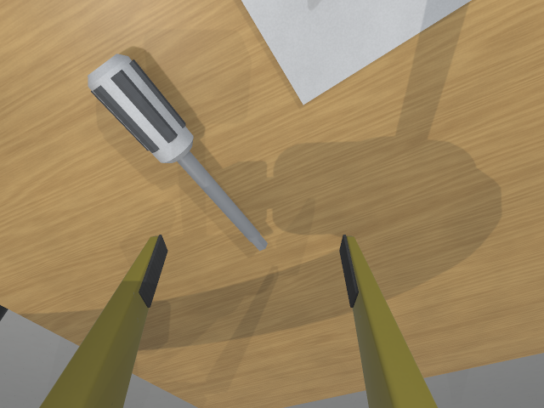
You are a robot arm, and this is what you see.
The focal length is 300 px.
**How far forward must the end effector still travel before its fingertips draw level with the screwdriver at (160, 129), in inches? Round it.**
1 inch from the fingertips.

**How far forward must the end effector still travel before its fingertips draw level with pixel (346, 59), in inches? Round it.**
2 inches from the fingertips.

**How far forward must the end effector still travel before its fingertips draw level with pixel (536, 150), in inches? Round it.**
2 inches from the fingertips.

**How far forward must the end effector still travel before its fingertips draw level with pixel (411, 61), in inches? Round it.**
2 inches from the fingertips.

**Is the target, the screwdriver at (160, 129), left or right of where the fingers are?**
Left, judging by the image.

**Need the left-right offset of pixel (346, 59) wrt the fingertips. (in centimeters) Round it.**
My estimate is 4 centimeters right.

